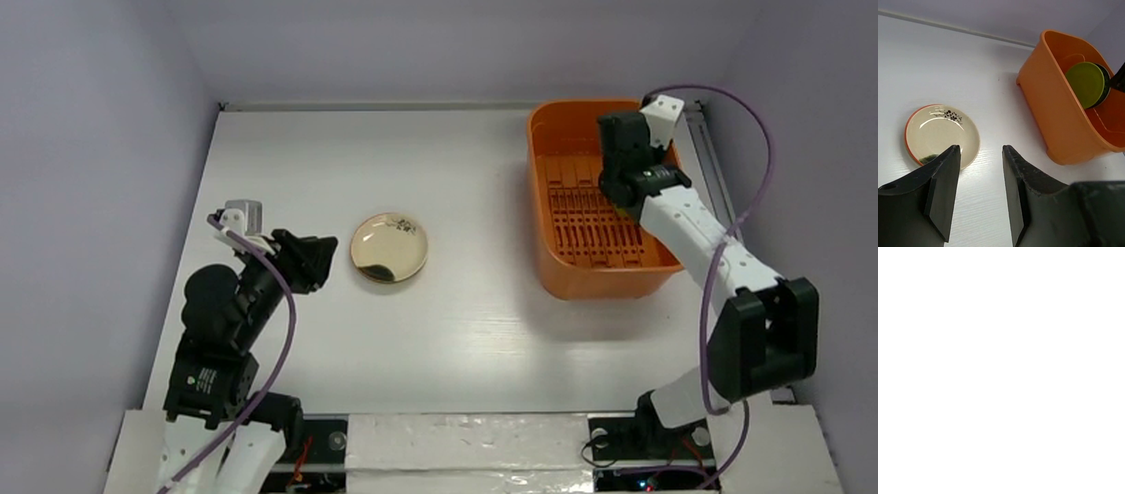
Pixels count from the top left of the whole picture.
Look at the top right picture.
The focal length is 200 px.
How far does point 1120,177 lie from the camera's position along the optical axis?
679mm

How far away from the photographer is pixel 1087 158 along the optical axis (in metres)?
0.504

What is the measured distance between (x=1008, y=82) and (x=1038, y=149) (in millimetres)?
231

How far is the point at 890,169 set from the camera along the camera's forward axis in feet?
1.130

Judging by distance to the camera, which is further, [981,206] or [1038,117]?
[1038,117]

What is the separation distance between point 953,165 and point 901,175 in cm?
28.3

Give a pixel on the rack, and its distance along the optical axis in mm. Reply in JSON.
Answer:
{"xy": [1064, 129], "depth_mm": 502}

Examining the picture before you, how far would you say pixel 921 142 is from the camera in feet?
1.289

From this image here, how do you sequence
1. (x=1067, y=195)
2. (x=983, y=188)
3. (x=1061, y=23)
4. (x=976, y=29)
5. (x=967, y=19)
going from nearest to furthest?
(x=1067, y=195)
(x=983, y=188)
(x=967, y=19)
(x=976, y=29)
(x=1061, y=23)

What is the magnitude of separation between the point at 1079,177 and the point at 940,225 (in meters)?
0.564

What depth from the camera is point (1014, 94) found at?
24.64 inches

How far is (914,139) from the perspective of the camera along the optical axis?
0.387 m

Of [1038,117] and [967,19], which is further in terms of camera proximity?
[967,19]

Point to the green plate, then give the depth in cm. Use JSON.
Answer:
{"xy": [1084, 85], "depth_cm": 65.0}

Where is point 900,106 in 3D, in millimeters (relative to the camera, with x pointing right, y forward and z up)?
(-215, 416, 37)

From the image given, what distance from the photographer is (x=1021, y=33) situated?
2.594 ft

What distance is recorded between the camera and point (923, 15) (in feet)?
1.938

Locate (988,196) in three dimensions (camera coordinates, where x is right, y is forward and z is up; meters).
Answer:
(-0.026, 0.412, -0.152)

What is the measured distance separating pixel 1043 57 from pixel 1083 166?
338mm
